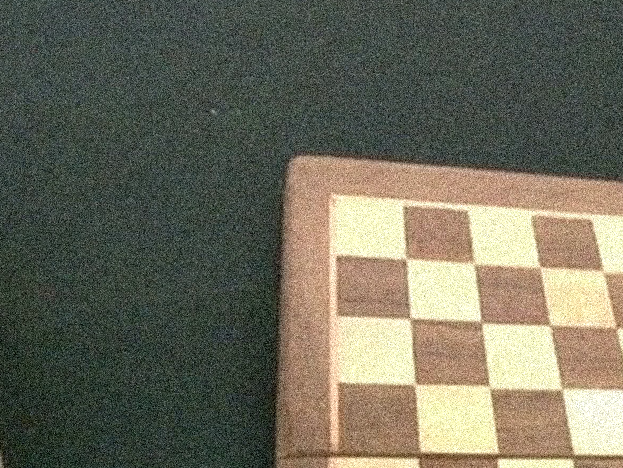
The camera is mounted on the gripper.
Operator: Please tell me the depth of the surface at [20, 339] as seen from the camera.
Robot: 35.0 cm
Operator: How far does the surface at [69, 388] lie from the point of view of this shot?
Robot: 34.0 cm
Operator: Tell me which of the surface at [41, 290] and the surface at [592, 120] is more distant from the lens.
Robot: the surface at [592, 120]
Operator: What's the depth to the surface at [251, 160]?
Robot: 41.5 cm
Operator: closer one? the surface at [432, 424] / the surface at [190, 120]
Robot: the surface at [432, 424]
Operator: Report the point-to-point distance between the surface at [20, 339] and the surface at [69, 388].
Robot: 3.0 cm
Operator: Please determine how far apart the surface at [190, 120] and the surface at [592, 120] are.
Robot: 21.9 cm
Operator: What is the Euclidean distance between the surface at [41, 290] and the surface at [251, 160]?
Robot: 11.4 cm
